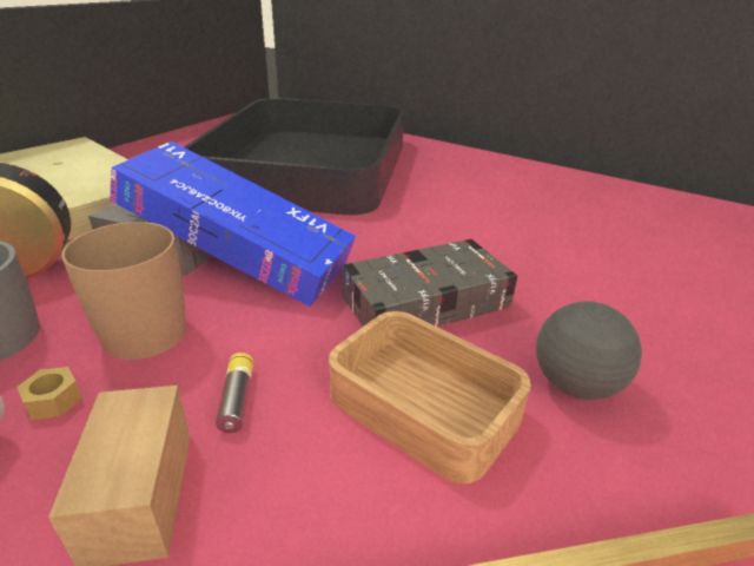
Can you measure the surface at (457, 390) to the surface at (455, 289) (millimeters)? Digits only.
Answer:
75
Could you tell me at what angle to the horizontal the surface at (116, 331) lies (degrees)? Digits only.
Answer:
85
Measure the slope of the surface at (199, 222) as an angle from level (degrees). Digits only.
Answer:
89
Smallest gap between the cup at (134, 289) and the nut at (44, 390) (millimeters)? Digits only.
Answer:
25
